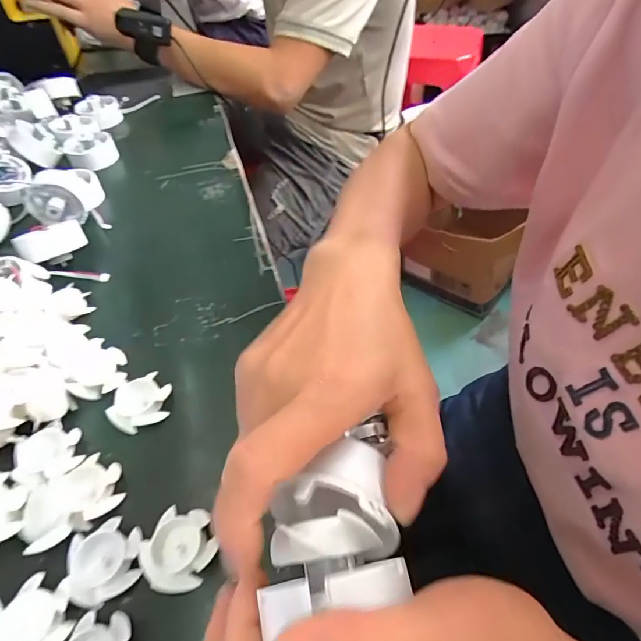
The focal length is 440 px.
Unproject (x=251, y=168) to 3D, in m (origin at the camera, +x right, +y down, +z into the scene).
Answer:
(-0.157, -0.346, 1.004)

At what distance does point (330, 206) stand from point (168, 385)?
64.0 cm

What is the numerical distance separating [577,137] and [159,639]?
337 millimetres

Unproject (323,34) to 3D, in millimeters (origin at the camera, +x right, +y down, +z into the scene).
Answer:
(4, -393, 608)

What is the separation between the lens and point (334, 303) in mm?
200

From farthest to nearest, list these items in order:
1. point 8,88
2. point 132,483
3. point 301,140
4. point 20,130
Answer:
1. point 301,140
2. point 8,88
3. point 20,130
4. point 132,483

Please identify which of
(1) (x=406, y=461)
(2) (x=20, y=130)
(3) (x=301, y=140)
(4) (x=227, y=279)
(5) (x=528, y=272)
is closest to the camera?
(1) (x=406, y=461)

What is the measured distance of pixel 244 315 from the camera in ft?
1.176

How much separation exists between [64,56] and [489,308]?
1120 millimetres

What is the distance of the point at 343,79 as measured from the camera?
2.540 feet

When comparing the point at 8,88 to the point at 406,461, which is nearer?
the point at 406,461

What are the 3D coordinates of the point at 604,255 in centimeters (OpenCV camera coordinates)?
(14.6, -3.4, 23.0)

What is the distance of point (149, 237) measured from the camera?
43.6cm

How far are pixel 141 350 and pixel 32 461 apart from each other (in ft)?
0.330

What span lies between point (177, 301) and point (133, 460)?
136 mm

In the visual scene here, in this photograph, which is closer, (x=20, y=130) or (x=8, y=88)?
(x=20, y=130)

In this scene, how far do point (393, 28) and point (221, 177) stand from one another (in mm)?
464

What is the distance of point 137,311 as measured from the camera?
1.224 feet

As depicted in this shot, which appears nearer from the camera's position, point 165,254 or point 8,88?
point 165,254

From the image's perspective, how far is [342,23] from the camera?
0.611 m

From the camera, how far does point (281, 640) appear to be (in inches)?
4.67

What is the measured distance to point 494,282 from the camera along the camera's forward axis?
1.190 meters

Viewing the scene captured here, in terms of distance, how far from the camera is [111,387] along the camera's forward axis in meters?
0.313
